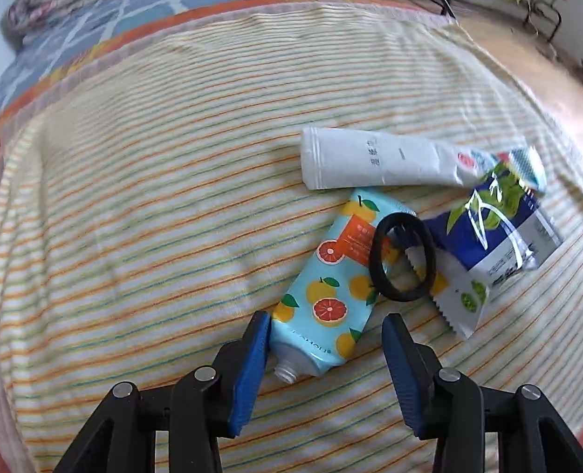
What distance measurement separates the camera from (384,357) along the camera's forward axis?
11.4 cm

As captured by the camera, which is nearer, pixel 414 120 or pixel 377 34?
pixel 414 120

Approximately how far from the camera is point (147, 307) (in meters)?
0.12

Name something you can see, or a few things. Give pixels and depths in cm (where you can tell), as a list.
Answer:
- colourful wave-patterned wrapper (527, 165): 15.6 cm
- fruit-print tube (333, 279): 12.2 cm
- black hair tie (401, 258)
- white paper sachet (380, 163): 14.5 cm

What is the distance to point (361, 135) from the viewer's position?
153 millimetres

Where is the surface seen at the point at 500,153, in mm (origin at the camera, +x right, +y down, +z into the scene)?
(153, -64, 165)

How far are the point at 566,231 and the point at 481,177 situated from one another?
10.5 cm

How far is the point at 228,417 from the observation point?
6.3cm

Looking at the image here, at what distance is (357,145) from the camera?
0.490 feet

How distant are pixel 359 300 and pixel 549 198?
192 mm

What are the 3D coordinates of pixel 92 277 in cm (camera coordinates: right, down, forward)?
(-10.9, 2.1, 12.7)

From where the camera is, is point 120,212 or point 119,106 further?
point 119,106

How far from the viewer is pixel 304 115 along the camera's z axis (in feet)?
0.57

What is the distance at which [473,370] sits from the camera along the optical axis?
10.9 cm

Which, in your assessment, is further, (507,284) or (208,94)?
(208,94)

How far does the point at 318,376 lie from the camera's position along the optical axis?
0.11 metres

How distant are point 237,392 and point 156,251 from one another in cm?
9.0
